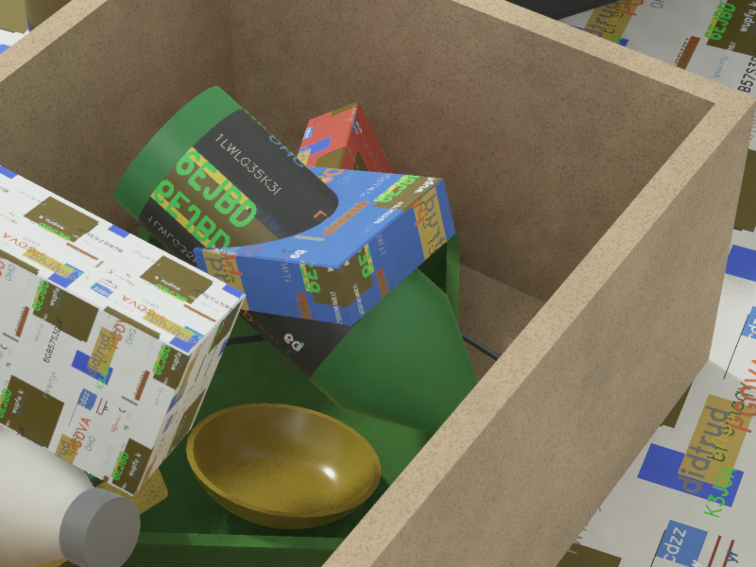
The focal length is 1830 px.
From the viewpoint of this photo, the bottle @ [275, 197] is 77.1 cm away.
The camera depth at the box @ [341, 249] is 74.7 cm.
The 3D distance between the bottle @ [275, 197] and the box @ [341, 249] comes to 4.3 cm.
